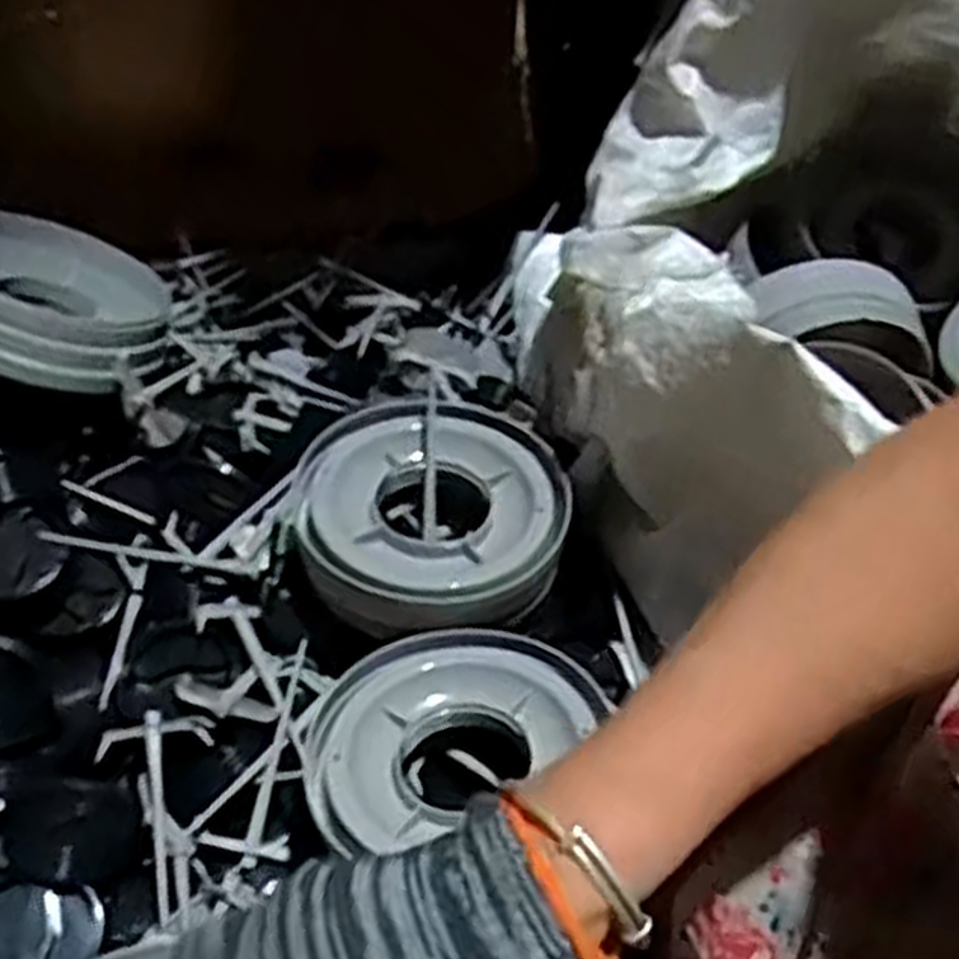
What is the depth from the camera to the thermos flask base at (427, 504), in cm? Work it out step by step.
Opposite edges: (284, 518), (571, 518)
True span parallel to the image plane ~ 17.3 cm
Apparent span = 571 - 284 = 287 px
Focal length ~ 1150 px
Depth = focal length * true span / apparent span = 1150 * 17.3 / 287 = 69.3 cm
